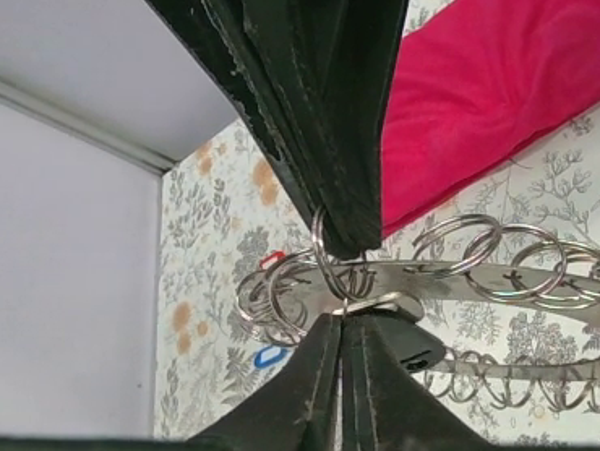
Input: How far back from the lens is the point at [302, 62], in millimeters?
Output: Roughly 133 mm.
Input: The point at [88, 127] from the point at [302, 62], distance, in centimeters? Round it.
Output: approx 89 cm
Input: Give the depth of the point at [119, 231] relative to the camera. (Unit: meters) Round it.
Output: It's roughly 0.94 m from the lens.
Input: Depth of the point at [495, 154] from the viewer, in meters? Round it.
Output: Its depth is about 0.55 m.
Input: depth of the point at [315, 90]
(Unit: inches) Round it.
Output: Roughly 5 in.
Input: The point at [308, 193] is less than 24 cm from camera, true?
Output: Yes.
